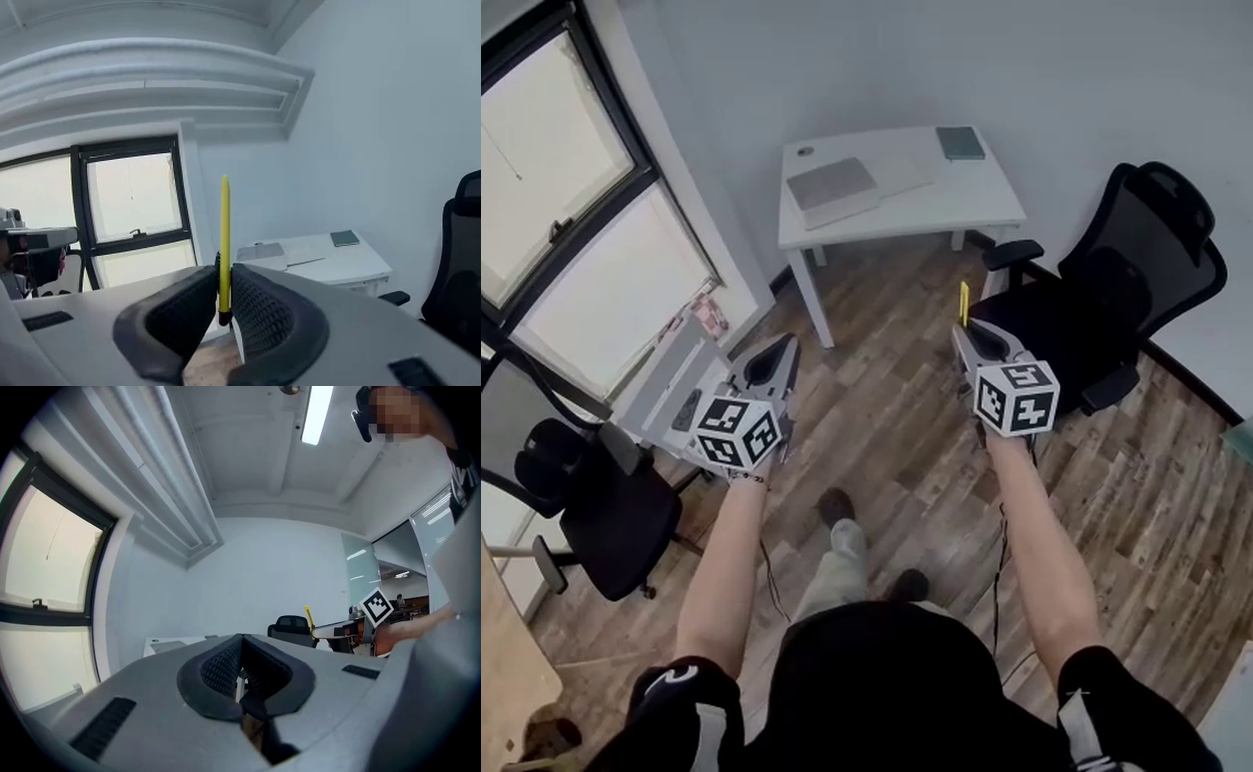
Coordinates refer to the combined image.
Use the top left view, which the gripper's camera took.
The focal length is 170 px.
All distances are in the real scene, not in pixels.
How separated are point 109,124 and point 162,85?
0.475 metres

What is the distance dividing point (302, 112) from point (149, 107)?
1.281 m

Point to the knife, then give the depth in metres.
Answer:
(223, 239), 0.109 metres

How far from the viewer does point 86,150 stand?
1.003 metres

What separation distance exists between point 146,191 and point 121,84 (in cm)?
85.3

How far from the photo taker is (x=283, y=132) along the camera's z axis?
1.600 metres

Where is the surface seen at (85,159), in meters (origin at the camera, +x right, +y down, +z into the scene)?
(-1.255, -0.257, 1.016)

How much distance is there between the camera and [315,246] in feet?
3.237

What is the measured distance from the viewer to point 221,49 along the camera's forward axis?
2.533ft

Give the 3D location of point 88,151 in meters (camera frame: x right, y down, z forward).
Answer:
(-1.219, -0.319, 1.013)

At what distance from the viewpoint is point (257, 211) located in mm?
1406

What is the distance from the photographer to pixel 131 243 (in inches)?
46.00

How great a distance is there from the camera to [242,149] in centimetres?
138.8

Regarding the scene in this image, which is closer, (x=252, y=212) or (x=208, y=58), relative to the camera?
(x=208, y=58)

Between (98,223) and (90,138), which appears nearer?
(90,138)

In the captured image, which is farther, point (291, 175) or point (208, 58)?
point (291, 175)

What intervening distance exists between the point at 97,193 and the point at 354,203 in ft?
6.566

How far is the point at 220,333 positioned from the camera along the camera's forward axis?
1254 mm
